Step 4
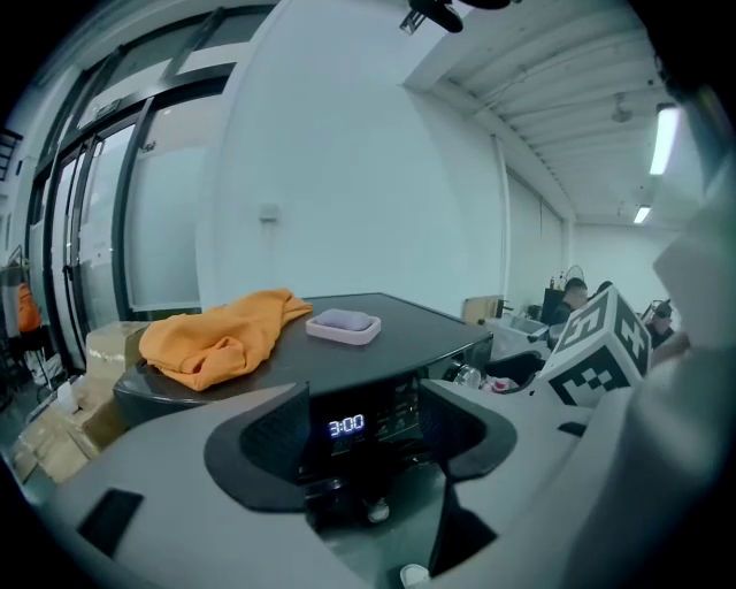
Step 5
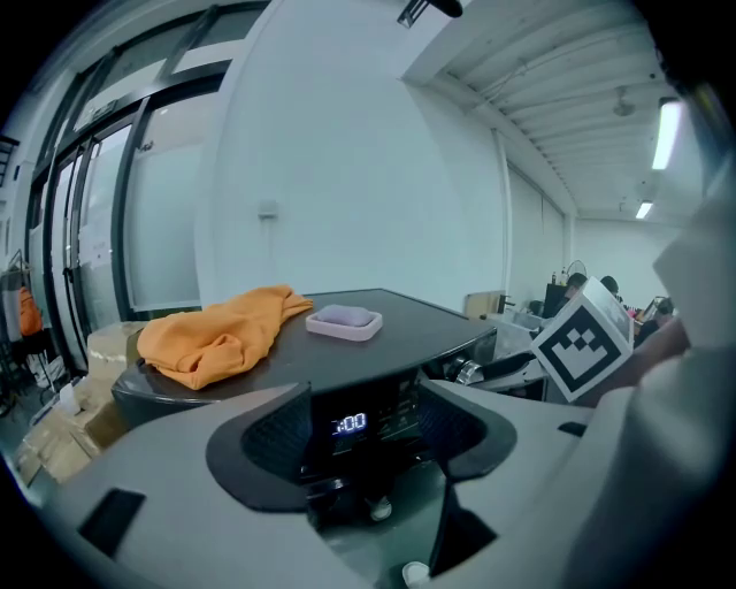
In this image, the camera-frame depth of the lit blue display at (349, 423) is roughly 16.0 cm.
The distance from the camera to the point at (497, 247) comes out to 135.7 cm.
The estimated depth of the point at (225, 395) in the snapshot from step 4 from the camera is 12.9 cm.
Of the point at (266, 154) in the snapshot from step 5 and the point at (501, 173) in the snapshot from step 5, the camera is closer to the point at (266, 154) in the snapshot from step 5.
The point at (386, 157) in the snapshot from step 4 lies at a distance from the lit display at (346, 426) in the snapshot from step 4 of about 123.6 cm.
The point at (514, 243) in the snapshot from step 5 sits 169.7 cm from the camera.
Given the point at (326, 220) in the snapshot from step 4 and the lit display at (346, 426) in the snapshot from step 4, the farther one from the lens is the point at (326, 220) in the snapshot from step 4.
